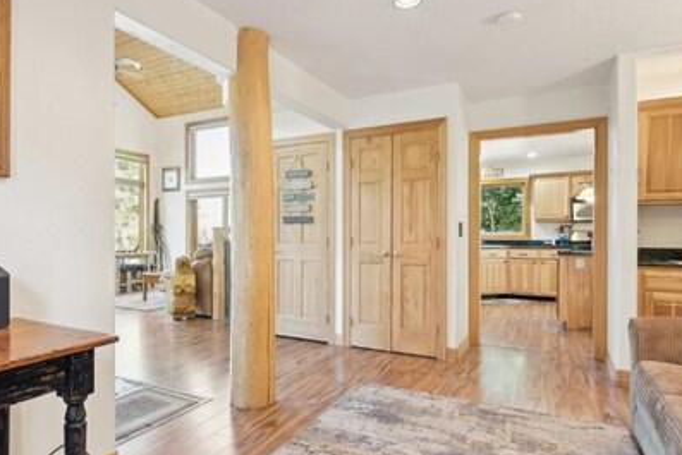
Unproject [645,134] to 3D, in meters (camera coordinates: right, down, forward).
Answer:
(2.47, -0.76, 3.91)

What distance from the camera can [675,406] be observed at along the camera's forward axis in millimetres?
1745

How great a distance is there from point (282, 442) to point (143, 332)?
3077mm

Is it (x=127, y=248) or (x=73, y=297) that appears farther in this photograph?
(x=127, y=248)

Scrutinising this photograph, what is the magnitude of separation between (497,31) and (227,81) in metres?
1.81

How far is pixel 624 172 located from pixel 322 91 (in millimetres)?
2418

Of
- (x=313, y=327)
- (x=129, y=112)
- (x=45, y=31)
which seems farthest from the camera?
(x=129, y=112)

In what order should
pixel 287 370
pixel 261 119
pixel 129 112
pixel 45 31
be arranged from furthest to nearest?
pixel 129 112, pixel 287 370, pixel 261 119, pixel 45 31

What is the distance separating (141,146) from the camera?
315 inches

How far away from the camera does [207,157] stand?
7.84m

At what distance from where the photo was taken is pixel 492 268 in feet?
25.6

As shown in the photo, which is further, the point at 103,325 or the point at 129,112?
the point at 129,112

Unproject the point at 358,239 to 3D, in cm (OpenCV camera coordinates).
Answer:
(13, 12, 430)

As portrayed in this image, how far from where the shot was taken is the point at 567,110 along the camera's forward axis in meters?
4.27

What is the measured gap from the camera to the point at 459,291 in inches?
167

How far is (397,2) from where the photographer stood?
2.56 metres

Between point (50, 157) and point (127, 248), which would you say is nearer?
point (50, 157)

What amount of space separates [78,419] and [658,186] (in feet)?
14.5

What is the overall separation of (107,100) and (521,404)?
304 centimetres

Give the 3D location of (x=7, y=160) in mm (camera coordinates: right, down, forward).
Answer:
(-1244, -248, 1468)

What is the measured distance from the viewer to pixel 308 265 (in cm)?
449

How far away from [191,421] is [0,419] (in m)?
1.27

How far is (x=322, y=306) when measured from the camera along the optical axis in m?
4.42
